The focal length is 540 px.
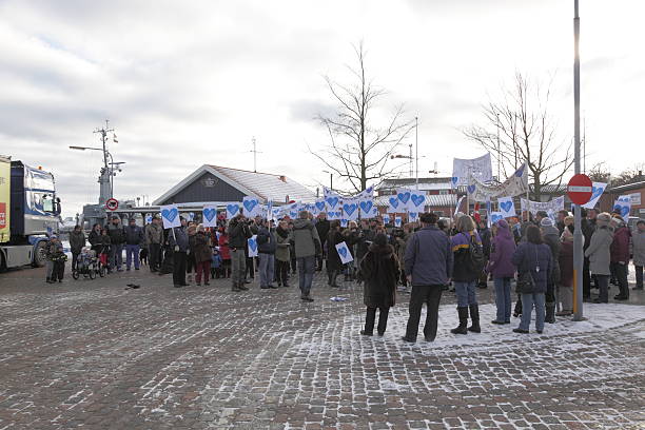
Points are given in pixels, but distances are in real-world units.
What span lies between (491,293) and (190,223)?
8798 millimetres

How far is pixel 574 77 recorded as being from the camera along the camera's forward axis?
9.66 meters

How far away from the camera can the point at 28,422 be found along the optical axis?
4969 millimetres

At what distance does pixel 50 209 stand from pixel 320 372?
67.1 ft

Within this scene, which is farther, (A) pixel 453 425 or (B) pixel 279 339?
(B) pixel 279 339

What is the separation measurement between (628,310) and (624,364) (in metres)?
3.99

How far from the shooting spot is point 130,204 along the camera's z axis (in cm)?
4466

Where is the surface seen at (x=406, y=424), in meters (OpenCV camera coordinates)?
(0.75, 1.86, 4.83)

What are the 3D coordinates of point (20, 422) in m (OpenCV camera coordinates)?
(-2.77, 1.90, 4.97)

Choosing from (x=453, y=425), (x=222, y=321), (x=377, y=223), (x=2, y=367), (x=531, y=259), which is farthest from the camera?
(x=377, y=223)

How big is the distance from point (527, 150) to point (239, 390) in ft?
68.9

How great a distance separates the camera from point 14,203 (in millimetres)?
21047

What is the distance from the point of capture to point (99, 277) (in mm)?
18406

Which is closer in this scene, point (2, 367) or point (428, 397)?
point (428, 397)

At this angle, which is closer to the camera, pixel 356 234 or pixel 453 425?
pixel 453 425

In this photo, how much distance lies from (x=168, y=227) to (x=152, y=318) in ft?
19.3

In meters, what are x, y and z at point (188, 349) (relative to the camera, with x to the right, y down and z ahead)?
(-1.92, 1.92, 7.74)

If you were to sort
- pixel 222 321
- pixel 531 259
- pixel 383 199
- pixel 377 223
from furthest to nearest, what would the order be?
1. pixel 383 199
2. pixel 377 223
3. pixel 222 321
4. pixel 531 259

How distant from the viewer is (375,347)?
766cm

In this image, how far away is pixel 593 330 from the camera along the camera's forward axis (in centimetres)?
851

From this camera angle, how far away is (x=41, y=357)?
738 cm

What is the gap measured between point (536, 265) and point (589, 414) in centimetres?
348

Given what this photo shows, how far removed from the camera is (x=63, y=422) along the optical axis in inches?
196
